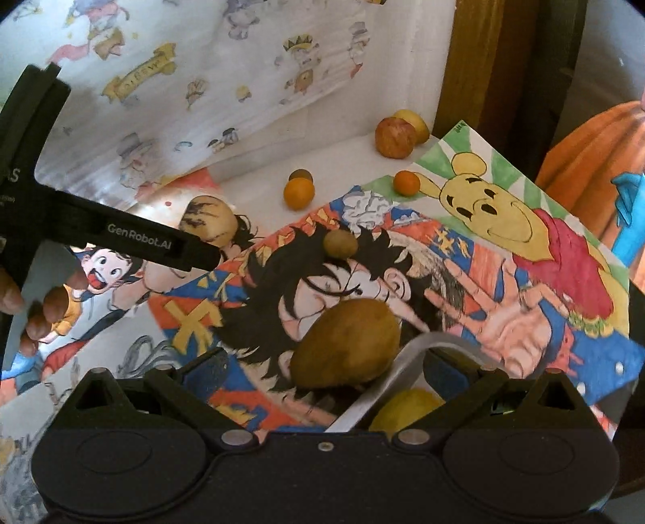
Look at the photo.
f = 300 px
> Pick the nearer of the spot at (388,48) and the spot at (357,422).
Looks like the spot at (357,422).
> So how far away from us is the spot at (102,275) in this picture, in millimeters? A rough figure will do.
That's 237 millimetres.
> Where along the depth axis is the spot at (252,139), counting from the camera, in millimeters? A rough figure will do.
330 millimetres or so.
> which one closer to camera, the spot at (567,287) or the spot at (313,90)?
the spot at (567,287)
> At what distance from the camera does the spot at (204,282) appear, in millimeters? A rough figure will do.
Approximately 240 millimetres.
